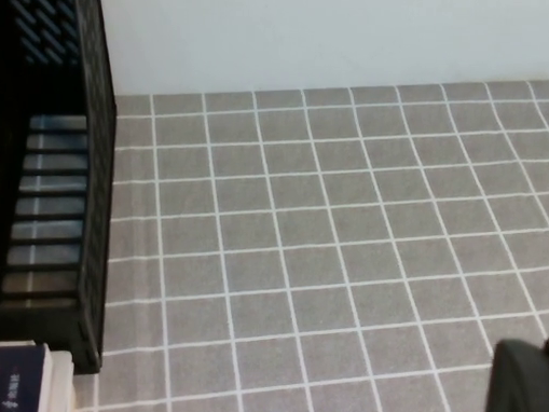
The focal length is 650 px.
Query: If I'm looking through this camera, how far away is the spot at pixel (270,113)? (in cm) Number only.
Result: 62.4
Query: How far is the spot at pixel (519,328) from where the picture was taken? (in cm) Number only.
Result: 51.0
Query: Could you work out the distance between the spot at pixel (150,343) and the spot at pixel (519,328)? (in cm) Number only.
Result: 28.2
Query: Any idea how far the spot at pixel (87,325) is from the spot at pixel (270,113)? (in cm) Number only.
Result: 29.6
